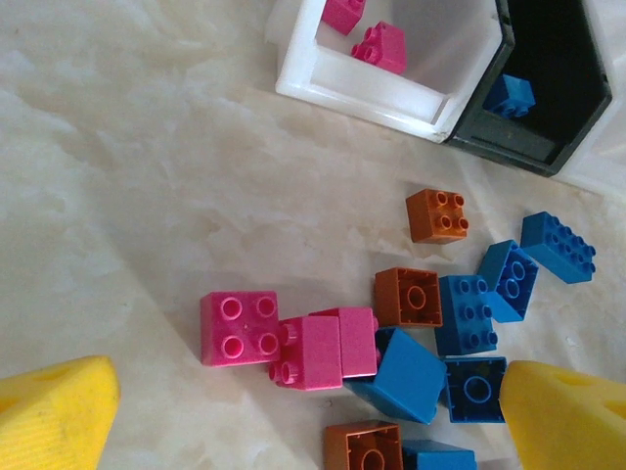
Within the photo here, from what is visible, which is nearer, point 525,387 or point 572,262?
point 525,387

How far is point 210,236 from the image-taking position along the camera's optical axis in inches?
7.63

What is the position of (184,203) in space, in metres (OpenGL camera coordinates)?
(-0.061, 0.017, -0.192)

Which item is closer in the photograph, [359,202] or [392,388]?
[392,388]

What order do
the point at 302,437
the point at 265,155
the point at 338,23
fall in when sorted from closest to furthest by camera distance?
the point at 302,437, the point at 265,155, the point at 338,23

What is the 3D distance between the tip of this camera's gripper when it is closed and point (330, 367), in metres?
0.08

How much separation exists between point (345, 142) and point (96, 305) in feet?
0.56

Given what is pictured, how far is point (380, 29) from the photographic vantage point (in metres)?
0.24

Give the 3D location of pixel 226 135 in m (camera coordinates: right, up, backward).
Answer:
(-0.044, 0.057, -0.213)

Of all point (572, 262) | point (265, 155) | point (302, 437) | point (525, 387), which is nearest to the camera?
point (525, 387)

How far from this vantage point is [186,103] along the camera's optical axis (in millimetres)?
207

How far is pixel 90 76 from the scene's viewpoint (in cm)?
18.7

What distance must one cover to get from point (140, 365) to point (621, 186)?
1.327 feet

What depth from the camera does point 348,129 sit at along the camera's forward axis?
0.26m

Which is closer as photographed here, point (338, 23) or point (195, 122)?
point (195, 122)

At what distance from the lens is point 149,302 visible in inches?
6.78

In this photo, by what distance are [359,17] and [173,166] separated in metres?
0.17

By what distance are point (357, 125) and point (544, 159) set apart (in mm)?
153

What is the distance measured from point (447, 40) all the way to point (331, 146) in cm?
10.3

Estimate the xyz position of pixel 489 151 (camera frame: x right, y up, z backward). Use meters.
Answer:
(0.130, 0.062, -0.271)

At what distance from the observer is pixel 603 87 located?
0.899ft

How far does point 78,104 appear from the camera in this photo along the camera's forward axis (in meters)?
0.18

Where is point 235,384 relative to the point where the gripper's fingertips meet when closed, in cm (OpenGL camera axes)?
(-3.4, -3.4, -8.6)

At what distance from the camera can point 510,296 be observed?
254 mm

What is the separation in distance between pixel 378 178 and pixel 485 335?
0.12 m

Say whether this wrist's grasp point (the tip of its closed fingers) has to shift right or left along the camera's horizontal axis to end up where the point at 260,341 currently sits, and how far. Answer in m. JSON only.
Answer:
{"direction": "left", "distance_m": 0.021}

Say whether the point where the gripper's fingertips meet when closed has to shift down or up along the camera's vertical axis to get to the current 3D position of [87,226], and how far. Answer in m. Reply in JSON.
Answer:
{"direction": "up", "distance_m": 0.039}
